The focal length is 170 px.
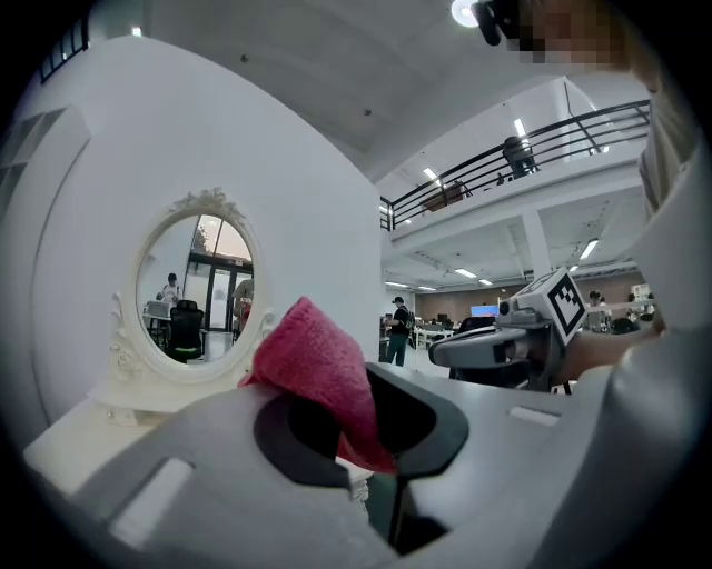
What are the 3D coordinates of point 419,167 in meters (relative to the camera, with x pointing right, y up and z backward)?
(1.872, 3.280, -4.177)

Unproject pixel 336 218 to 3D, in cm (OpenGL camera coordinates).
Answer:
(-11.3, 36.2, -95.4)

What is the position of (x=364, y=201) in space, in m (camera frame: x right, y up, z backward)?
(0.062, 0.556, -1.130)

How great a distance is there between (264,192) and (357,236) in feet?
1.925

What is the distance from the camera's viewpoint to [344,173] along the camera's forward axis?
1.046m

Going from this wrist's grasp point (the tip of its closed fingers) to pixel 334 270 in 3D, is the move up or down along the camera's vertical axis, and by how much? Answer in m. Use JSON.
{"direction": "up", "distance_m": 0.101}

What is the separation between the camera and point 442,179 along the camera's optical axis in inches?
116.87

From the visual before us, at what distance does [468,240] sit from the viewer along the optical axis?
295.1 centimetres

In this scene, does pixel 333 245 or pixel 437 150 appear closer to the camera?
pixel 333 245

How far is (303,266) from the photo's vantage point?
788 millimetres

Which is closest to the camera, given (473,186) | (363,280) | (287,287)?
(287,287)

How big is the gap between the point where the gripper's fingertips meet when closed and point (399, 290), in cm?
578.0

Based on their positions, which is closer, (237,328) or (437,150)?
(237,328)

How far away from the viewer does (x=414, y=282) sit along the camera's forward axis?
547.0 cm

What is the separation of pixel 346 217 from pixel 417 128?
4.284 metres

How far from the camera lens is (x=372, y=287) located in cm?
106.7

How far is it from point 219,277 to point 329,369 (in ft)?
2.490

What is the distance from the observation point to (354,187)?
1.086m

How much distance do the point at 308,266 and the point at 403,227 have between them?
319.7 centimetres

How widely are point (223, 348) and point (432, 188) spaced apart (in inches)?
168.14

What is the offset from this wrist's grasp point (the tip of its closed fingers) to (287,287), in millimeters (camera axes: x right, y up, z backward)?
(-316, 18, -617)

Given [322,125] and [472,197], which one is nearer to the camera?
[472,197]

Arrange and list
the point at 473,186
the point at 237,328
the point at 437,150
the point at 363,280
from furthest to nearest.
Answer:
the point at 437,150 > the point at 473,186 > the point at 363,280 > the point at 237,328

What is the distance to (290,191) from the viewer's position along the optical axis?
78.5cm

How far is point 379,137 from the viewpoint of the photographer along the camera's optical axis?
3845 millimetres

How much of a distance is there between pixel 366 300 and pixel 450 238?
2.639m

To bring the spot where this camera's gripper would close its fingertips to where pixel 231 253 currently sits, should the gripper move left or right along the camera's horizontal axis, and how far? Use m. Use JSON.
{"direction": "left", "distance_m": 0.533}
